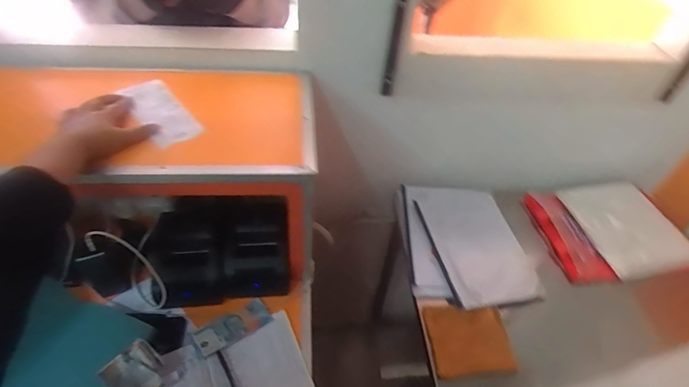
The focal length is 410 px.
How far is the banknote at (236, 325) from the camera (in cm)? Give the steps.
Endpoints: (193, 346), (268, 309)
Real size ≈ 15.8 cm
Size in the image = √((268 − 193)² + (346 − 309)²) = 84 px
Distance = focal length × real size ÷ size in the image = 410 × 15.8 ÷ 84 = 77.1 cm
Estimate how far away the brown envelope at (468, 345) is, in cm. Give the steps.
Endpoints: (418, 306), (517, 368)
Real size ≈ 22.8 cm
Size in the image = √((517 − 418)² + (368 − 306)²) = 117 px
Distance = focal length × real size ÷ size in the image = 410 × 22.8 ÷ 117 = 79.9 cm
